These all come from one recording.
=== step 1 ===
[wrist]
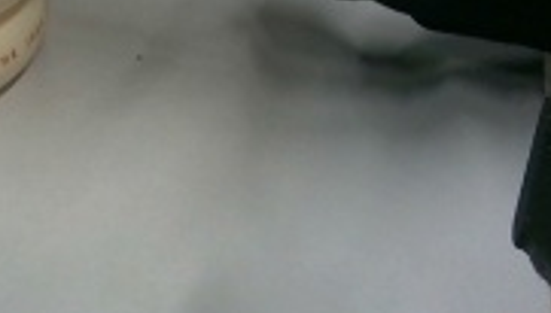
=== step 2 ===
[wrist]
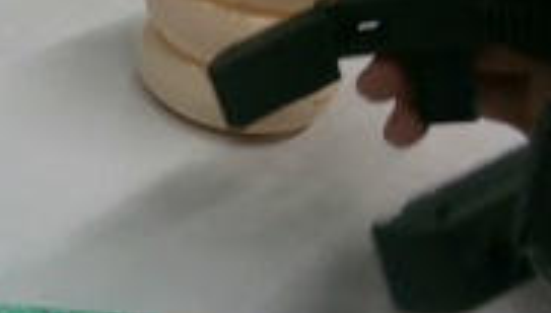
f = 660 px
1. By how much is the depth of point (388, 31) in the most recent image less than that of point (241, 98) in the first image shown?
5.5cm
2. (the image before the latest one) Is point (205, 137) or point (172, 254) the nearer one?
Point (172, 254)
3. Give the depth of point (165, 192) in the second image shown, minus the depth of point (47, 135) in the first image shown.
5.8cm
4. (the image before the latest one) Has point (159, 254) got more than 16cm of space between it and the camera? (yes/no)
Yes
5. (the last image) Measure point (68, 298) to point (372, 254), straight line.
12.2cm
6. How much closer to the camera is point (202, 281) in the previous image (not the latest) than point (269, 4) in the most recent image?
7.8cm
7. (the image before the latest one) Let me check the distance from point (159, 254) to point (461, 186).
11.8cm
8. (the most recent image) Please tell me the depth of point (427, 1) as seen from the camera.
19.7cm
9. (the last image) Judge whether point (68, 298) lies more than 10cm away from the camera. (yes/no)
Yes
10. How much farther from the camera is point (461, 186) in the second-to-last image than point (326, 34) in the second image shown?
5.1cm
